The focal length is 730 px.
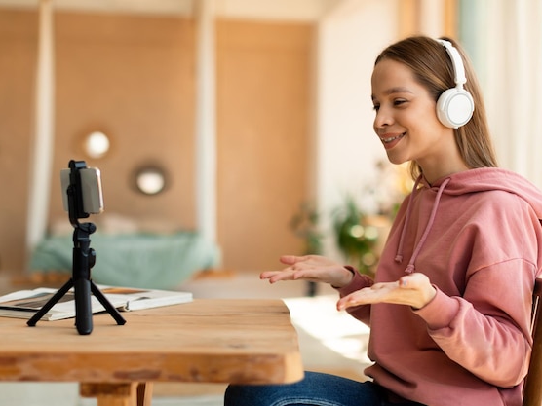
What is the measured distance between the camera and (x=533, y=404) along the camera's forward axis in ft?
4.19

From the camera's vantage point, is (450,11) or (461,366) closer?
(461,366)

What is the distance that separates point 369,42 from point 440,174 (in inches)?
236

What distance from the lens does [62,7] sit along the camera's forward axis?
7.22 meters

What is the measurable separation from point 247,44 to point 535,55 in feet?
17.8

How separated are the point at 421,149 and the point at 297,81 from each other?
6801 millimetres

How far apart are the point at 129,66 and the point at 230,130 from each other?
4.24 ft

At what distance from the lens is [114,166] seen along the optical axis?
795 cm

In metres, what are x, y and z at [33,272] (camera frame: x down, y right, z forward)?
(0.56, -1.93, 5.98)

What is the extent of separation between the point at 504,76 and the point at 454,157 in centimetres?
182

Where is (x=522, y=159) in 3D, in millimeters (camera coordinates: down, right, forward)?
(-185, 1060, 3081)

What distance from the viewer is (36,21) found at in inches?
305

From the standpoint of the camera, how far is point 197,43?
6763 millimetres

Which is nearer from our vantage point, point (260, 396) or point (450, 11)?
point (260, 396)

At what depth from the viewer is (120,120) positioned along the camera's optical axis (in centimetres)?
793

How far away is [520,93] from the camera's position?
3.09 meters

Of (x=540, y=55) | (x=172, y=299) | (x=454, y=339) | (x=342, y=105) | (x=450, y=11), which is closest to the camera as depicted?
(x=454, y=339)

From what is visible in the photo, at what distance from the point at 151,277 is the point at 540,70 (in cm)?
381

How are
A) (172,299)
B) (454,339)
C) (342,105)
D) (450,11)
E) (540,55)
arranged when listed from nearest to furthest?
(454,339) → (172,299) → (540,55) → (450,11) → (342,105)

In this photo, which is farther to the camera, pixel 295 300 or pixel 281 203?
pixel 281 203

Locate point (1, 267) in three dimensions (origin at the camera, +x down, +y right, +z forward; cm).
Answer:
(67, -280, 764)

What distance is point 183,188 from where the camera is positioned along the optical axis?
8067 mm

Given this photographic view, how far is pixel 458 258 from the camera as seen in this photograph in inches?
52.8
